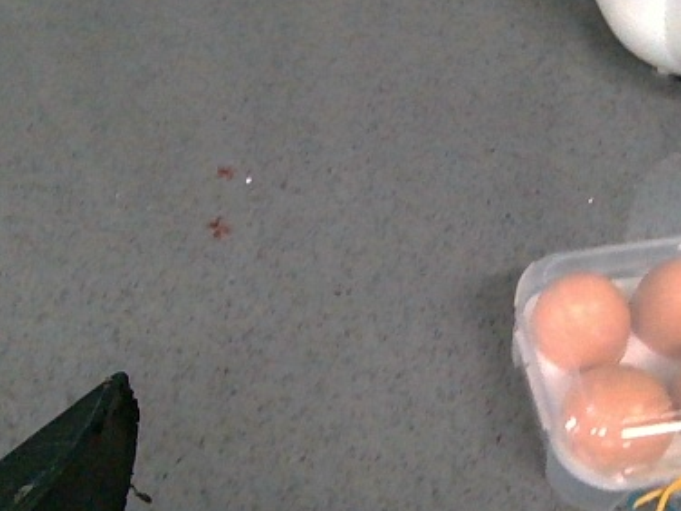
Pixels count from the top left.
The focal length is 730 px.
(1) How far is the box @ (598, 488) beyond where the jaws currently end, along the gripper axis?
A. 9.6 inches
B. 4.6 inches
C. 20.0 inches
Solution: B
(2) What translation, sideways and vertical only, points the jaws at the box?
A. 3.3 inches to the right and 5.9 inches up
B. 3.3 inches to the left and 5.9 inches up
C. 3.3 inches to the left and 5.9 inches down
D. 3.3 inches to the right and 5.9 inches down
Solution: D
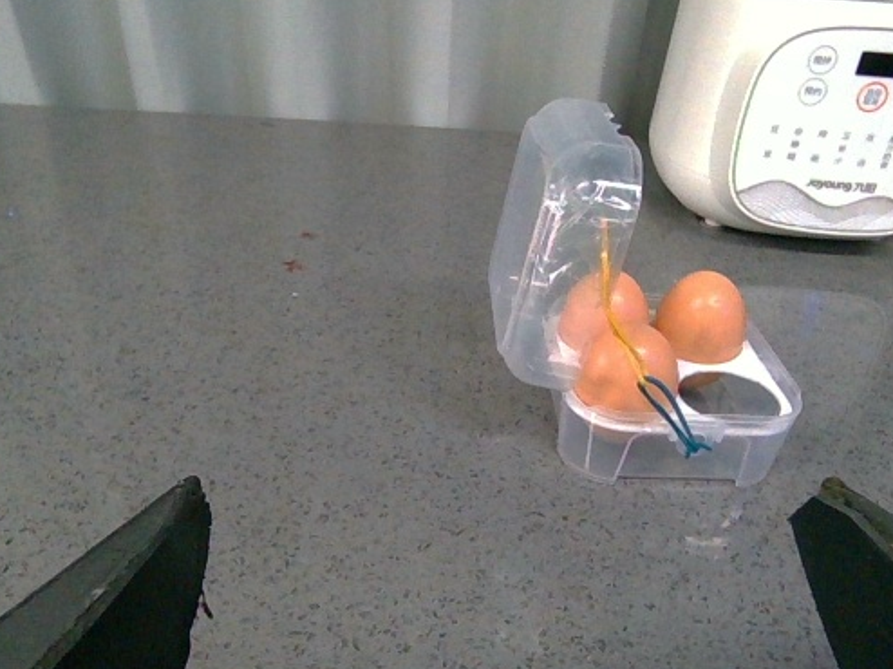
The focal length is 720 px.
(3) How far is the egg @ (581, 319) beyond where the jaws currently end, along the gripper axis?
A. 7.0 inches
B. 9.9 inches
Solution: A
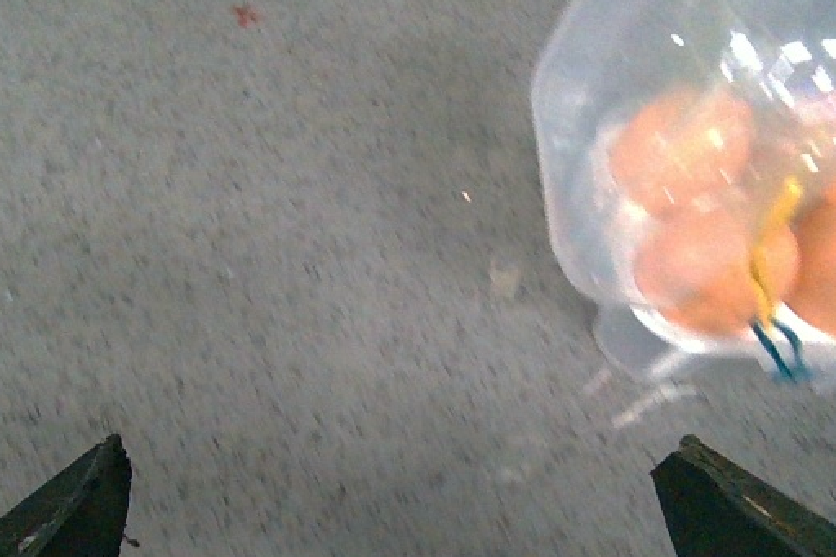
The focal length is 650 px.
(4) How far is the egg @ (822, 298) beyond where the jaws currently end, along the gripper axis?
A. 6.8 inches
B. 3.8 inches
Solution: B
